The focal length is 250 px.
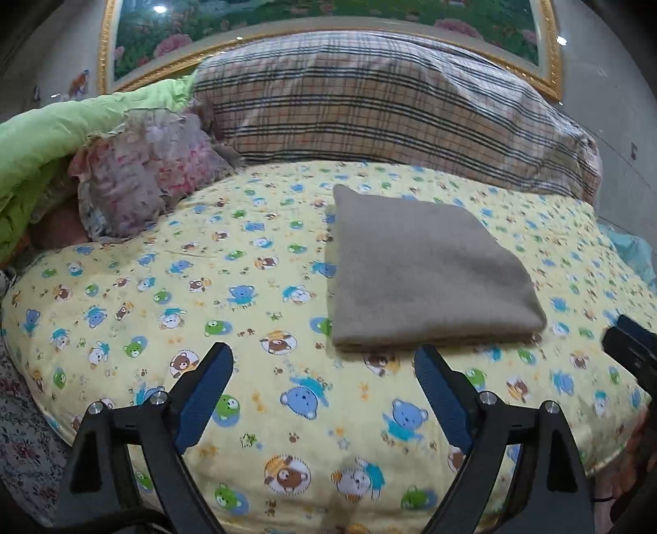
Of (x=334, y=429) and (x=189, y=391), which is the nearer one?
(x=189, y=391)

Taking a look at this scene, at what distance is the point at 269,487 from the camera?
0.396 ft

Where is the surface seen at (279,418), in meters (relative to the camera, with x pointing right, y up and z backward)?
(-0.032, -0.103, -0.161)

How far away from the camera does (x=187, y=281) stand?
28.4 centimetres

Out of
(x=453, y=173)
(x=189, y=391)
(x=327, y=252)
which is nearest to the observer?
(x=189, y=391)

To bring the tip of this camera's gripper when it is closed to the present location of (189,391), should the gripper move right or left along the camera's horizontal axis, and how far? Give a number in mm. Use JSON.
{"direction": "left", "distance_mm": 48}

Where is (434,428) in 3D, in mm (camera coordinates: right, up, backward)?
(83, -114, -151)

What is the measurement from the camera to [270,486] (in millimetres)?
121

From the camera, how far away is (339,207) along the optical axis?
0.346m

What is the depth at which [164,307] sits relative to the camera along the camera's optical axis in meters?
0.242

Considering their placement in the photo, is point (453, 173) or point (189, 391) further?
point (453, 173)

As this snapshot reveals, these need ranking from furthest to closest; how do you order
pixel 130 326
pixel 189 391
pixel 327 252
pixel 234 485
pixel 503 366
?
1. pixel 327 252
2. pixel 130 326
3. pixel 503 366
4. pixel 234 485
5. pixel 189 391

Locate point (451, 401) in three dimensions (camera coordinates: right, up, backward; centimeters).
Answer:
(4.6, -4.5, -7.4)

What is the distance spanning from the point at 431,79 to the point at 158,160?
673 mm

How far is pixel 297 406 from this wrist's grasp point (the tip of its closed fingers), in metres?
0.076

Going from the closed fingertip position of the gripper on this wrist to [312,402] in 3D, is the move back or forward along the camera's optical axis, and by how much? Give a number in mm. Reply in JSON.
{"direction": "forward", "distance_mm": 42}

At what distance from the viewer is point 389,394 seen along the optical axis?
0.584ft

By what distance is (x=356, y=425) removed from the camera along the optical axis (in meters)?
0.158

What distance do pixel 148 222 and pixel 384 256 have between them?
447mm

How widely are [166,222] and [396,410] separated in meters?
0.485

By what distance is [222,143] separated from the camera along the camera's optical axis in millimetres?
593

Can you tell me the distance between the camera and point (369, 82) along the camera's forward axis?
477 millimetres

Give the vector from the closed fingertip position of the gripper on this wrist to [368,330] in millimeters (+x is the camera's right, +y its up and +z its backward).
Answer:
(38, -10, -73)

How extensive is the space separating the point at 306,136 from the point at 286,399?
612mm

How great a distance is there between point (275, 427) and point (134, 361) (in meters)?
0.149

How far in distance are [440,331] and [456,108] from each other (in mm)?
607
